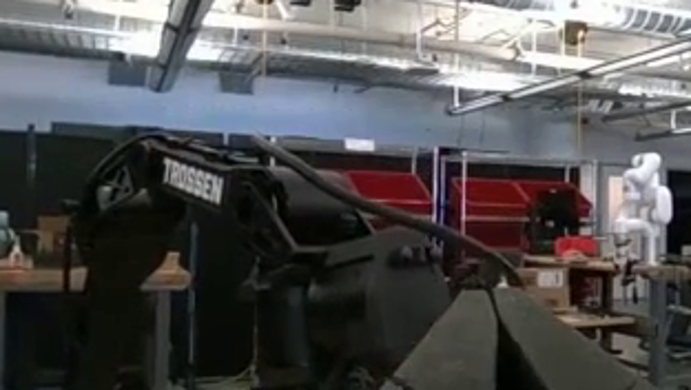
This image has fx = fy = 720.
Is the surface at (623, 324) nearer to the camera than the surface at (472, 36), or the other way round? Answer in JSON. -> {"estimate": "surface at (623, 324)"}
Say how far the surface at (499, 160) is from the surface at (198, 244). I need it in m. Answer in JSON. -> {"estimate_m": 2.06}
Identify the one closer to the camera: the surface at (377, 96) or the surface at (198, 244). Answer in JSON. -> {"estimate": "surface at (198, 244)"}
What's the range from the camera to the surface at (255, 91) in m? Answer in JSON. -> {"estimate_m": 5.10}
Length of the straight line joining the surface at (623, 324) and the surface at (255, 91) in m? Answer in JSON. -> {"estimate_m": 2.99}
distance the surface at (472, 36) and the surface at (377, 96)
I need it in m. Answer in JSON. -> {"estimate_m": 0.80}
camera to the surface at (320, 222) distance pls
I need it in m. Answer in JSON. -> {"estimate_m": 0.45}
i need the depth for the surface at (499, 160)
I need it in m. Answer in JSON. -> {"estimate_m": 4.84}
